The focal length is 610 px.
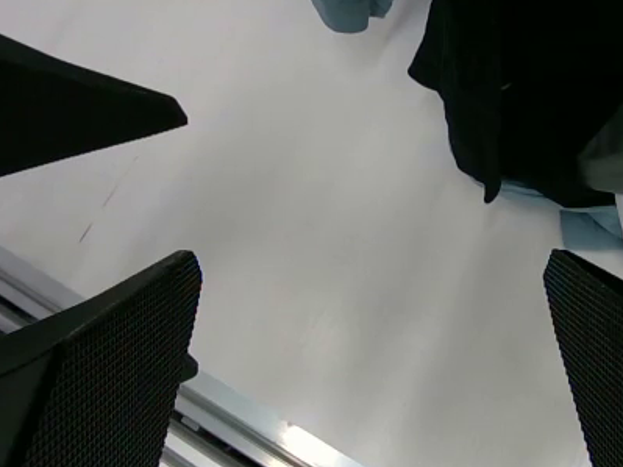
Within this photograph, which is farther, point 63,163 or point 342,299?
point 63,163

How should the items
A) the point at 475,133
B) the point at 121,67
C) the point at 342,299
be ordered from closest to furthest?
the point at 475,133
the point at 342,299
the point at 121,67

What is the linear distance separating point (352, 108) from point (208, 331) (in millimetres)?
196

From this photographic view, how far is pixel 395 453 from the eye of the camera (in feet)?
1.26

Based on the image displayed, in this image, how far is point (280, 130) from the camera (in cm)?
47.9

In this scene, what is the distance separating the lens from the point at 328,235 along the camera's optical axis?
0.44 metres

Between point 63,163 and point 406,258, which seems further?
point 63,163

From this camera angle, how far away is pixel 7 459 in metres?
0.08

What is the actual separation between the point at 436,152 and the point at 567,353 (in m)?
0.31

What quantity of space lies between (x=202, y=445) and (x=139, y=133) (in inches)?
10.90

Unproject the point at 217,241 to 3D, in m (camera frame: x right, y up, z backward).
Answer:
(-0.069, -0.005, -0.469)

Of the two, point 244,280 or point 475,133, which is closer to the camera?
point 475,133

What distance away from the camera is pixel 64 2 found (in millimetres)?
600

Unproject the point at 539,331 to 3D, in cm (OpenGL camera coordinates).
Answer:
(14.3, -6.2, -37.7)

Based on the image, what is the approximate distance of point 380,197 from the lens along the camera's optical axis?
436mm

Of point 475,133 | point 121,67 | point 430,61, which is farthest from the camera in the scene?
point 121,67

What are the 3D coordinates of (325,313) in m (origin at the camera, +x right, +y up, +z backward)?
(0.010, -0.054, -0.426)

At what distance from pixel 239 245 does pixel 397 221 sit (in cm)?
11.9

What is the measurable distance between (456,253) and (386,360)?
84 millimetres

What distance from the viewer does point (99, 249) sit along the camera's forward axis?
1.646 ft

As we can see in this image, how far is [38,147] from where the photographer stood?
0.713ft

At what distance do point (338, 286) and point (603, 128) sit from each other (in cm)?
20.1

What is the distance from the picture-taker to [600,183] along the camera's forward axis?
0.33m
